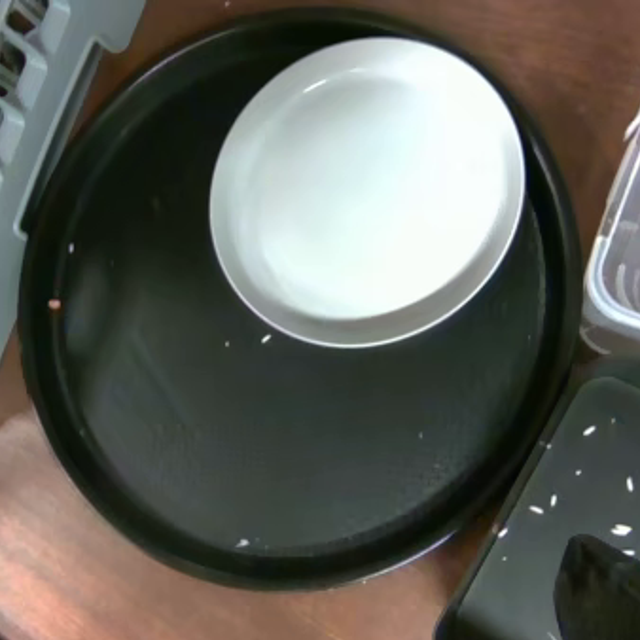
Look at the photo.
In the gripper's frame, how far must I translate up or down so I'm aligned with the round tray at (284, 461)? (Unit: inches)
down 6.2
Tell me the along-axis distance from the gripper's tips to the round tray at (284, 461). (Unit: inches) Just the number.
9.7
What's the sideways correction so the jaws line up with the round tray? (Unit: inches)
right 0.5
